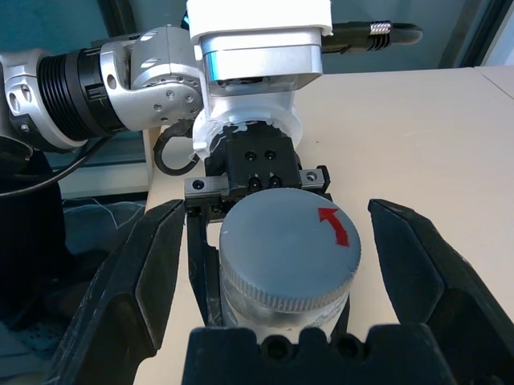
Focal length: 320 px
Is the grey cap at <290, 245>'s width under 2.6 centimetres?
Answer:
no
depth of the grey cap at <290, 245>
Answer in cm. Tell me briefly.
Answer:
Roughly 10.8 centimetres.
